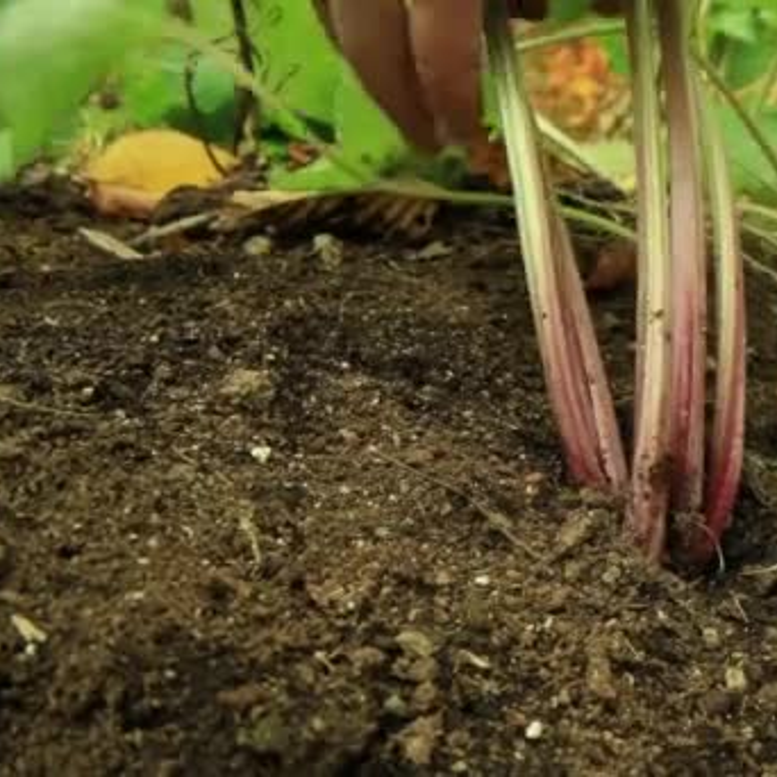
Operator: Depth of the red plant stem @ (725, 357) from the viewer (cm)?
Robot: 67.8
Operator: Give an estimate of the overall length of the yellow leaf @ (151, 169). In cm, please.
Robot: 5.7
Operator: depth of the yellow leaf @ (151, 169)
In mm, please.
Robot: 840
